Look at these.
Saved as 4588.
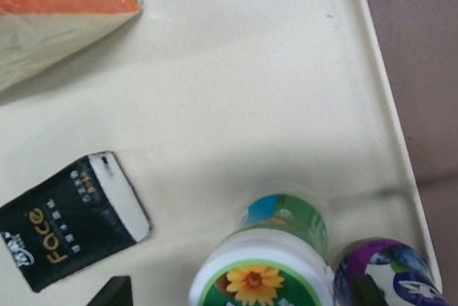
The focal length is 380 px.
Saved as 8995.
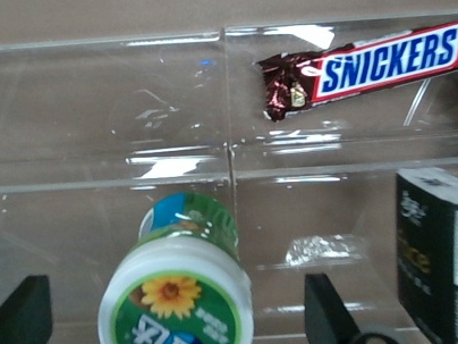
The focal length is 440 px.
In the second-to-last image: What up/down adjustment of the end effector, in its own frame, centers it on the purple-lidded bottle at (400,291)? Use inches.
0.1 in down.
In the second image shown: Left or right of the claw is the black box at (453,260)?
Right.
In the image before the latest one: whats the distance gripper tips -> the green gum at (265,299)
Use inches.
Roughly 0.8 in.
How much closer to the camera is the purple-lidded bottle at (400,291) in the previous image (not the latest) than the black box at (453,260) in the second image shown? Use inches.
1.1 in.
